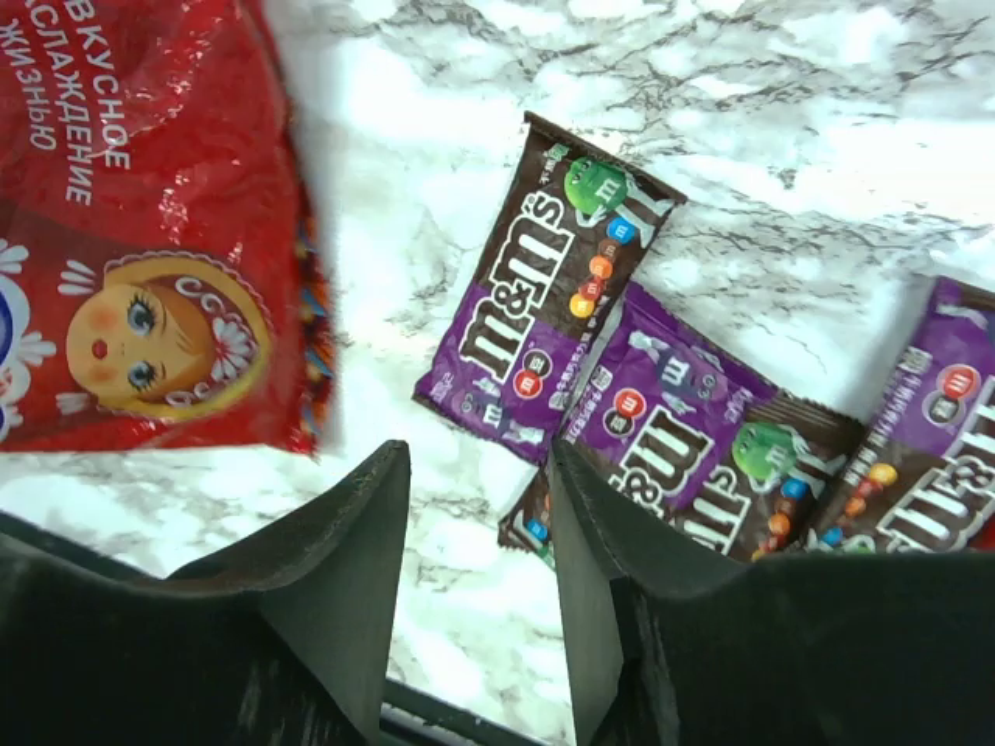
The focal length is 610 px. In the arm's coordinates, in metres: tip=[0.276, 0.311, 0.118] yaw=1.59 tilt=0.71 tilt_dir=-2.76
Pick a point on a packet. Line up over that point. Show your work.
Packet: at (544, 288)
Spot straight below the gripper: (553, 380)
Offset right in the picture: about -0.002 m
Offset up in the picture: about 0.035 m
Picture right, in the arm's axes = (cos(yaw), sin(yaw)) = (cos(1.59), sin(1.59)) = (-0.019, 1.000)
Picture up, in the arm's axes = (-sin(yaw), cos(yaw)) = (-1.000, -0.019)
Move = offset right * picture right + offset up * picture up = -0.002 * (-0.019, 1.000) + 0.035 * (-1.000, -0.019) = (-0.035, -0.003) m
Goal = tip + move = (0.276, 0.311) + (-0.035, -0.003) = (0.241, 0.308) m
Length of the move = sqrt((-0.035)^2 + (-0.003)^2) = 0.035 m
Already lined up (within 0.02 m)? 0.035 >= 0.02, so no
